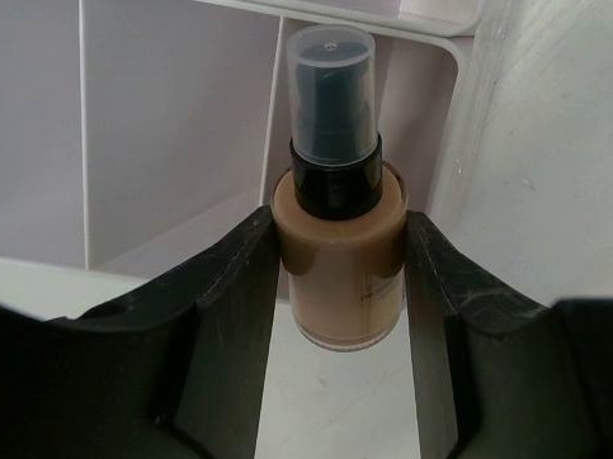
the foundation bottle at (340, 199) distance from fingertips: 0.031 m
